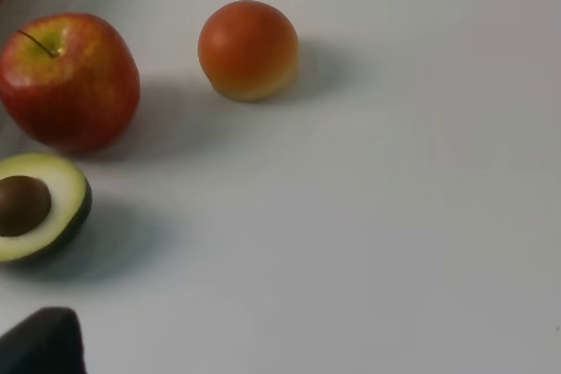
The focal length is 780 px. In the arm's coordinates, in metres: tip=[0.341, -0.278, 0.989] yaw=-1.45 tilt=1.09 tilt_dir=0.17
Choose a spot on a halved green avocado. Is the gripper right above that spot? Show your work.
Halved green avocado: pixel (26, 204)
Spot straight below the gripper: below the image
Error right in the image ≈ -0.191 m
Error up in the image ≈ 0.181 m
Image right, in the arm's axes = (cos(yaw), sin(yaw)) = (cos(-1.45), sin(-1.45)) = (0.121, -0.993)
Image up, in the arm's axes = (-sin(yaw), cos(yaw)) = (0.993, 0.121)
Move = error right × image right + error up × image up = -0.191 × (0.121, -0.993) + 0.181 × (0.993, 0.121) = (0.157, 0.212) m
New position = tip + move = (0.341, -0.278) + (0.157, 0.212) = (0.498, -0.066) m
Length of the move = √(0.157² + 0.212²) = 0.264 m
Lined up (within 0.02 m)? 0.264 ≥ 0.02, so no
